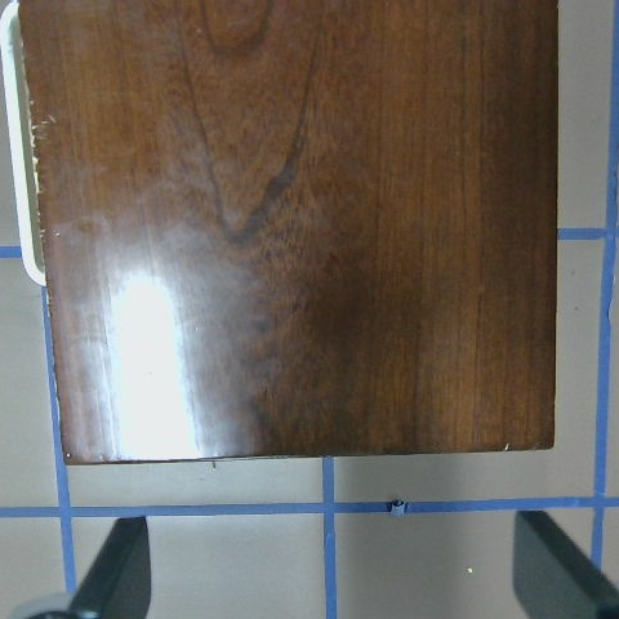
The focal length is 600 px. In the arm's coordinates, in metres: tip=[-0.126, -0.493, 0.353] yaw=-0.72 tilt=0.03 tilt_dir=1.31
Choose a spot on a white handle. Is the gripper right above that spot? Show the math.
White handle: pixel (14, 136)
Spot straight below the gripper: (310, 398)
Gap right in the image ≈ -0.168 m
Gap up in the image ≈ 0.146 m
Image right, in the arm's axes = (cos(yaw), sin(yaw)) = (cos(-0.72), sin(-0.72)) = (0.752, -0.659)
Image up, in the arm's axes = (-sin(yaw), cos(yaw)) = (0.659, 0.752)
Move = gap right × image right + gap up × image up = -0.168 × (0.752, -0.659) + 0.146 × (0.659, 0.752) = (-0.030, 0.221) m
New position = tip + move = (-0.126, -0.493) + (-0.030, 0.221) = (-0.156, -0.272) m
Length of the move = √((-0.030)² + 0.221²) = 0.223 m
Lined up (within 0.02 m)? 0.223 ≥ 0.02, so no
